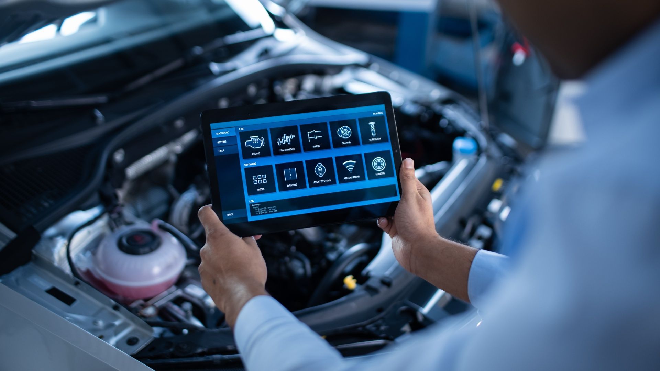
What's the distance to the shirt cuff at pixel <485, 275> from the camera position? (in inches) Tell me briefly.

The camera is separated from the shirt cuff at pixel <485, 275> by 29.8in.

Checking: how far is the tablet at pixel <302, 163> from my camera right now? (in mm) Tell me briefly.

From the viewpoint of this photo, the tablet at pixel <302, 163> is 834mm away.

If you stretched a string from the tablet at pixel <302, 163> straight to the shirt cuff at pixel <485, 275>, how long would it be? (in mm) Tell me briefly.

The tablet at pixel <302, 163> and the shirt cuff at pixel <485, 275> are 274mm apart.

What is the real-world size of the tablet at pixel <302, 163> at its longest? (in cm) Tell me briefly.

Tip to tip, the tablet at pixel <302, 163> measures about 25.4cm.

